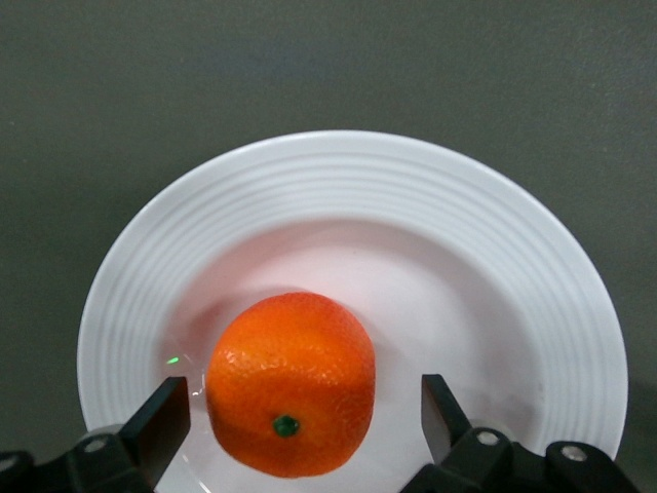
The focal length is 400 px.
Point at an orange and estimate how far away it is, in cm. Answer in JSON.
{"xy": [291, 374], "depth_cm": 13.0}
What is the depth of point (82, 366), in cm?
16.4
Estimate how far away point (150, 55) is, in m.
0.162
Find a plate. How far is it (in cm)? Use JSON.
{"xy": [468, 287], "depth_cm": 15.5}
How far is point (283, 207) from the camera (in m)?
0.146
